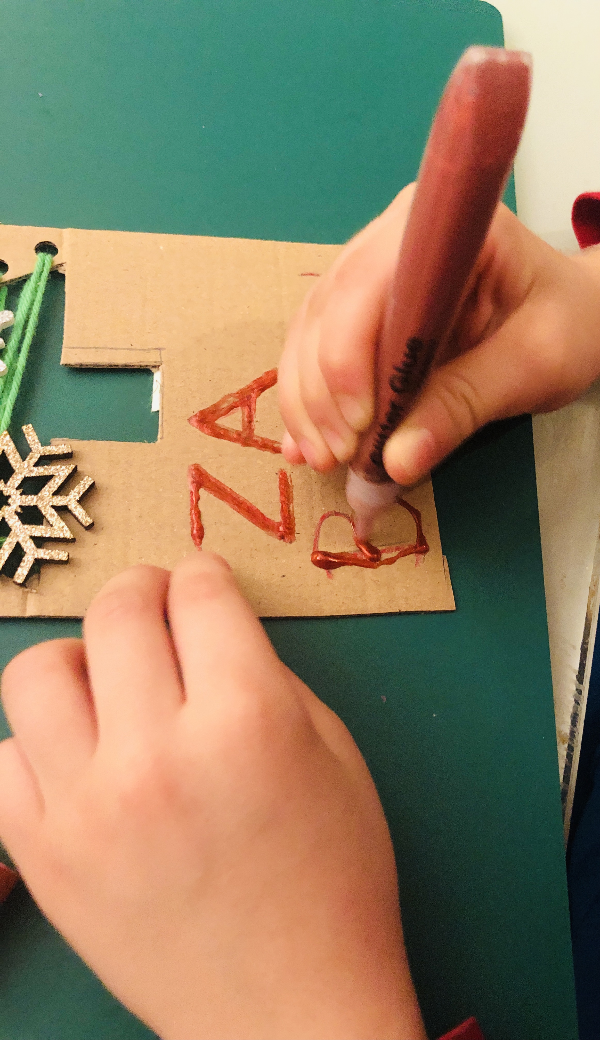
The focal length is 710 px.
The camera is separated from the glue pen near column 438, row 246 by 166 mm.
